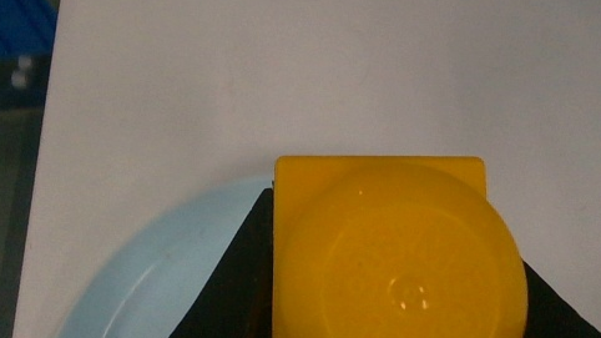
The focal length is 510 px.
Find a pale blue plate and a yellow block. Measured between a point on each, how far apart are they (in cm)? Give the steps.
Pale blue plate: at (137, 311), depth ~ 20.2 cm
Yellow block: at (392, 287), depth ~ 6.2 cm
Gap in the image plane ~ 9.9 cm
Depth gap = 20.2 - 6.2 = 14.0 cm
Distance = sqrt(gap in the image plane**2 + depth gap**2) = sqrt(9.9**2 + 14.0**2) = 17.1 cm
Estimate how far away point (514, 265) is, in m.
0.064
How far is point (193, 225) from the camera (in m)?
0.215
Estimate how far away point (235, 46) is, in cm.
26.5
